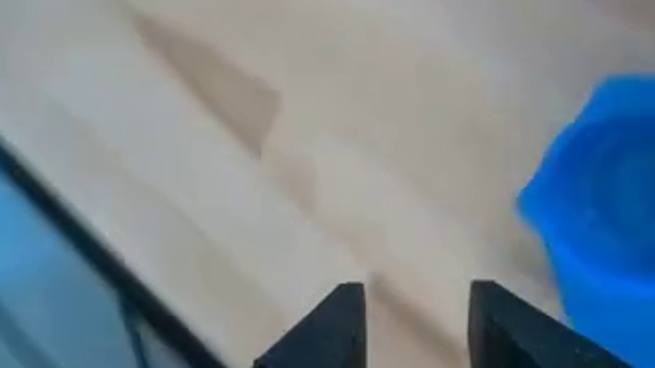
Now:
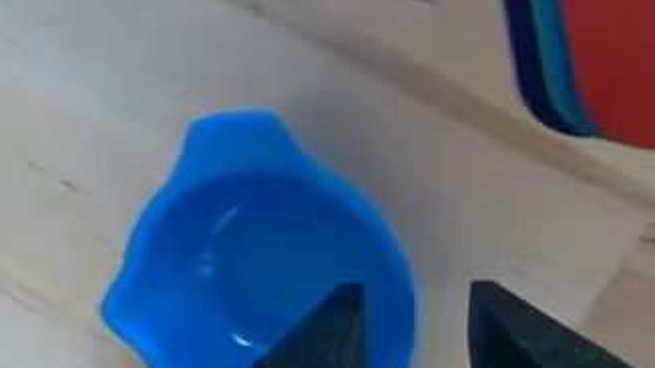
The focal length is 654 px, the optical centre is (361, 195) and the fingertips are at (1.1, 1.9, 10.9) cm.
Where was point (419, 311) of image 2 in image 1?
out of view
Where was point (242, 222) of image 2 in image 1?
[628, 149]
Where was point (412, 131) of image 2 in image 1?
out of view
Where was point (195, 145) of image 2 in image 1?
[601, 96]
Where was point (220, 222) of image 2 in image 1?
[611, 148]
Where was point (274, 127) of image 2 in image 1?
out of view
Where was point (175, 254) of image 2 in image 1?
[573, 168]
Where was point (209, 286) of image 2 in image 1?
[590, 194]
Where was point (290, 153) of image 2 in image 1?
out of view
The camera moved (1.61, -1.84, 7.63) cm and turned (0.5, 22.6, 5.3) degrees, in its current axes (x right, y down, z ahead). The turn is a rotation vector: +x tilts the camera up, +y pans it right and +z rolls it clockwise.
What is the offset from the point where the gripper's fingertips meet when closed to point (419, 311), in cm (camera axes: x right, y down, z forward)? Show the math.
Same point in image 1: out of view, so can't triangulate
Estimated depth ≈ 13.5 cm
Right of the camera = (x − centre x) × depth / focal length = (419 − 361) × 13.5 / 654 = 1.2 cm
Down from the camera = (y − centre y) × depth / focal length = (311 − 195) × 13.5 / 654 = 2.4 cm
From the fingertips = (right, down, depth) − fingertips = (1.2, 2.4, 13.5) − (1.1, 1.9, 10.9) = (0.1, 0.5, 2.6) cm
Would closing now pinch that exact spot? no
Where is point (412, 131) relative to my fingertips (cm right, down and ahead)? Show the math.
Same point in image 1: out of view, so can't triangulate
Estimated depth ≈ 12.7 cm
Right of the camera = (x − centre x) × depth / focal length = (412 − 361) × 12.7 / 654 = 1.0 cm
Down from the camera = (y − centre y) × depth / focal length = (131 − 195) × 12.7 / 654 = -1.2 cm
From the fingertips = (right, down, depth) − fingertips = (1.0, -1.2, 12.7) − (1.1, 1.9, 10.9) = (-0.1, -3.1, 1.8) cm
Would closing now pinch that exact spot? no
